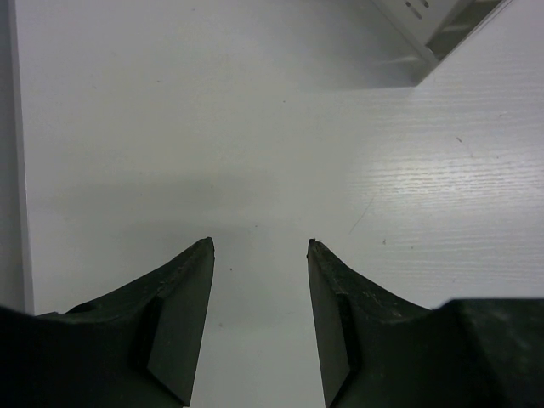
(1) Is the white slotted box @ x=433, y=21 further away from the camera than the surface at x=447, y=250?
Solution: nope
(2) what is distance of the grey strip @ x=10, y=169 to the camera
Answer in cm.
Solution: 29.0
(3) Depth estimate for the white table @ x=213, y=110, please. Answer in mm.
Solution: 265
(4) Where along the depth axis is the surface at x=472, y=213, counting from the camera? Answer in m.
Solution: 0.243
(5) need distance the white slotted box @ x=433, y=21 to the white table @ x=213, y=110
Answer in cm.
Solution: 16.2
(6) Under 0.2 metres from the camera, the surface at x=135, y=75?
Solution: nope
